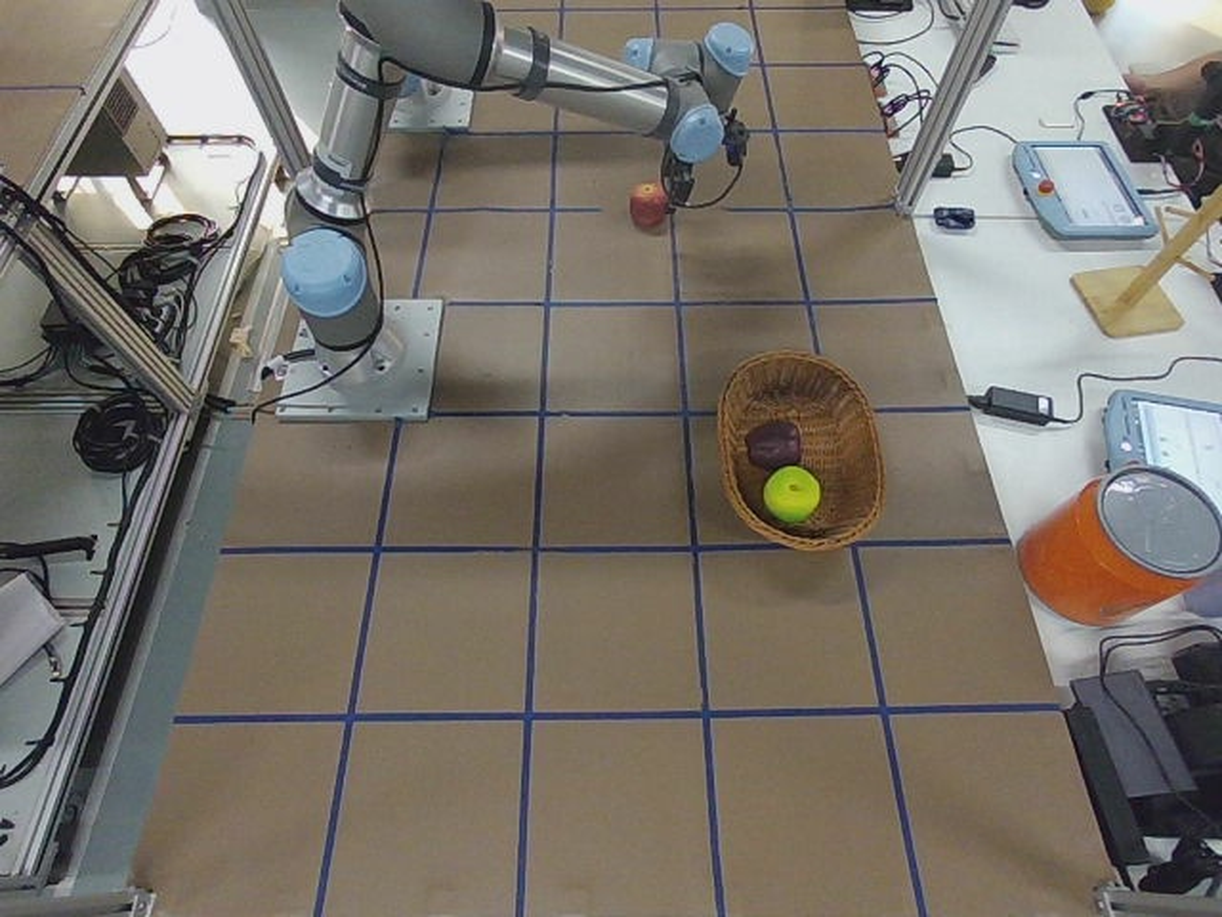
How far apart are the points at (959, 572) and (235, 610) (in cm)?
105.9
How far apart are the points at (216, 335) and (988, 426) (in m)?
2.076
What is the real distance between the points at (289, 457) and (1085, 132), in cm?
186.6
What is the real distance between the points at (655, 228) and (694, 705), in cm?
89.6
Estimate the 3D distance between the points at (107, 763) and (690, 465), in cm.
160.2
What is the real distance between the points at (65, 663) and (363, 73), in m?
1.532
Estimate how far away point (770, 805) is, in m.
0.892
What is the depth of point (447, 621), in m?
1.010
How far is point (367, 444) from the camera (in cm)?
115.5
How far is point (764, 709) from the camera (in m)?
0.950
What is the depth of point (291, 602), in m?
1.026
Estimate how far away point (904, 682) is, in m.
0.962
